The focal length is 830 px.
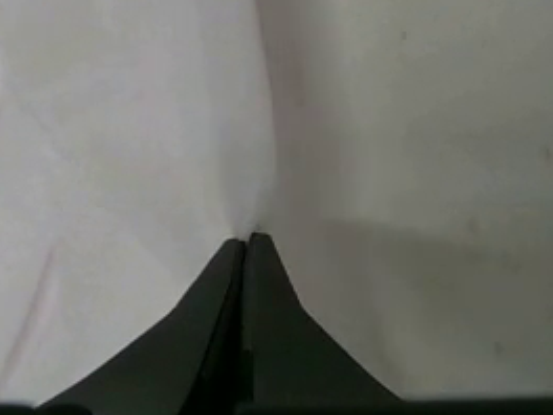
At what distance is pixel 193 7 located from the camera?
0.180 m

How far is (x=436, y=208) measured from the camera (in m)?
0.153

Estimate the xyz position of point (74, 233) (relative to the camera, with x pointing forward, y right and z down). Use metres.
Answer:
(0.232, -0.057, 0.007)

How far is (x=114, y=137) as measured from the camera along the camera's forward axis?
0.209 metres

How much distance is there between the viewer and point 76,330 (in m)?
0.244

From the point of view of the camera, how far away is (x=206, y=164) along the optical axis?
189 millimetres

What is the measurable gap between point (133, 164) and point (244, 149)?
0.039m

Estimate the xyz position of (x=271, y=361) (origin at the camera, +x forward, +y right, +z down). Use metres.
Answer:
(0.091, -0.001, 0.017)

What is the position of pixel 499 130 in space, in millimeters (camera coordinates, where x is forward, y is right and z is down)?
(141, 38, -13)

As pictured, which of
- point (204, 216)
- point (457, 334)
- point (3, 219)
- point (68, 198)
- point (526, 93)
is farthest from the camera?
point (3, 219)

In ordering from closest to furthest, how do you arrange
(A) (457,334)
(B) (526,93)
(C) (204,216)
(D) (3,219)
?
(B) (526,93), (A) (457,334), (C) (204,216), (D) (3,219)

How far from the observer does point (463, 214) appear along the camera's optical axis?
0.490 ft

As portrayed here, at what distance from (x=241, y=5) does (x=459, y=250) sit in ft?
0.222

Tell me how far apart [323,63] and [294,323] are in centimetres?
7.3

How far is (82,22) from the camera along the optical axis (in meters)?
0.207

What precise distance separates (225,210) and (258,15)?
45 mm

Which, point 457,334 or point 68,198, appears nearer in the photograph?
point 457,334

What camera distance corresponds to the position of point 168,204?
0.202 meters

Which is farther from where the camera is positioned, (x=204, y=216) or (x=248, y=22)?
(x=204, y=216)

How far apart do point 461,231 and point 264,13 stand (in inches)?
2.37

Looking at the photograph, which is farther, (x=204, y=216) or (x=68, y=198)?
(x=68, y=198)

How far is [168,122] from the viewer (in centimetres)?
19.5
